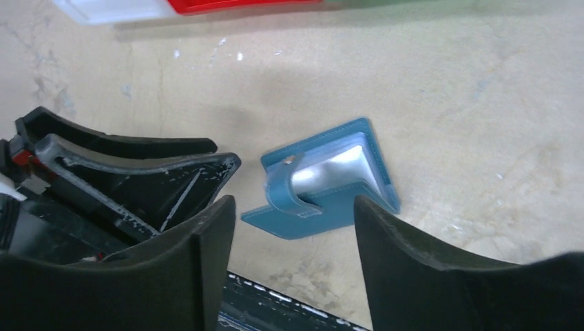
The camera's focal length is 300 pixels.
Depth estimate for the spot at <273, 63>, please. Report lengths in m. 0.249 metres
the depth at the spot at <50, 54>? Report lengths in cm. 35.6 centimetres
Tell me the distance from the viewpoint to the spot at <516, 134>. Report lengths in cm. 19.7 centimetres
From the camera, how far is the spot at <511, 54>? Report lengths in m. 0.187 metres
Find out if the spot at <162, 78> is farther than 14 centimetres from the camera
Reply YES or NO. YES
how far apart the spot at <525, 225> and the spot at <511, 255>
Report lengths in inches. 1.0 inches
